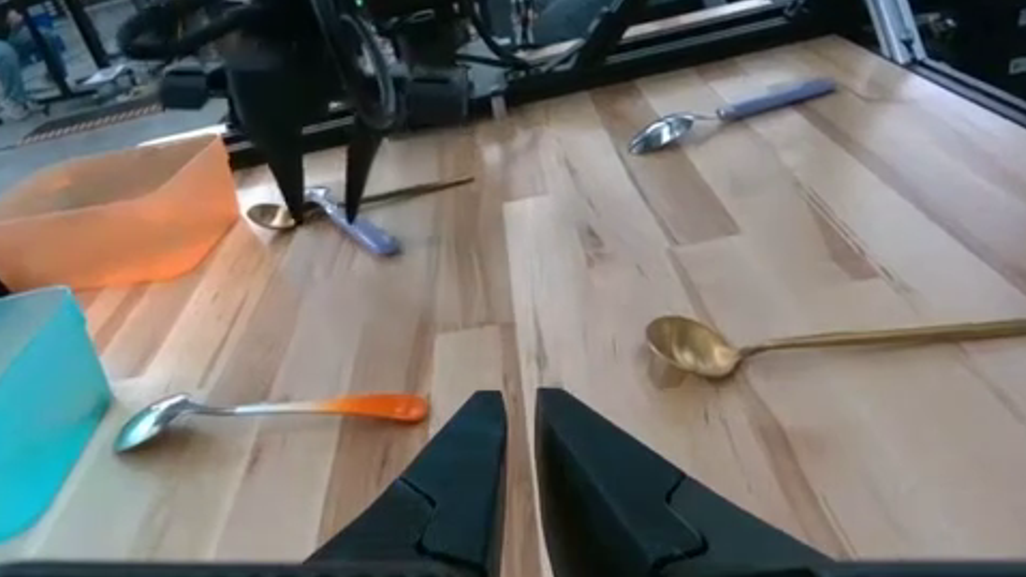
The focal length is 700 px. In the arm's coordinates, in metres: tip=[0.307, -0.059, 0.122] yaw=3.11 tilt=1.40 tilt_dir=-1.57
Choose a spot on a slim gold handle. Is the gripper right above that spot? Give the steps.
Slim gold handle: pixel (964, 331)
Going straight down, the gripper lands: below the picture
Gap right in the picture ≈ 0.175 m
Gap up in the picture ≈ 0.157 m
Picture right, in the arm's axes = (cos(yaw), sin(yaw)) = (cos(3.11), sin(3.11)) = (-1.000, 0.032)
Picture up, in the arm's axes = (-sin(yaw), cos(yaw)) = (-0.032, -1.000)
Move = gap right × picture right + gap up × picture up = 0.175 × (-1.000, 0.032) + 0.157 × (-0.032, -1.000) = (-0.180, -0.151) m
New position = tip + move = (0.307, -0.059) + (-0.180, -0.151) = (0.127, -0.210) m
Distance to move = √((-0.180)² + (-0.151)²) = 0.235 m
Lined up (within 0.02 m)? 0.235 ≥ 0.02, so no
